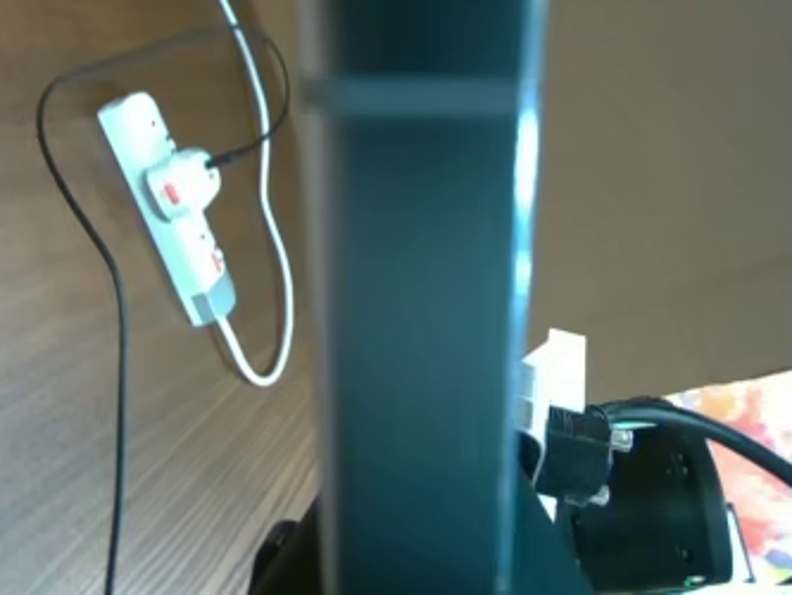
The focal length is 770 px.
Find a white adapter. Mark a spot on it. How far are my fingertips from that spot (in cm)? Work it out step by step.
Where the fingertips would meet: at (430, 475), depth ~ 9.5 cm
White adapter: at (170, 179), depth ~ 62.0 cm
Ahead = object depth - fingertip depth = 62.0 - 9.5 = 52.5 cm
Right of the fingertips ~ -21.5 cm
Down from the fingertips ~ -5.2 cm
Straight-line distance = sqrt(ahead**2 + right**2 + down**2) = sqrt(52.5**2 + (-21.5)**2 + (-5.2)**2) = 57.0 cm
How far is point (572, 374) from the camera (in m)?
0.198
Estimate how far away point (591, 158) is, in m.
0.972
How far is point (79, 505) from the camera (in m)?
0.487
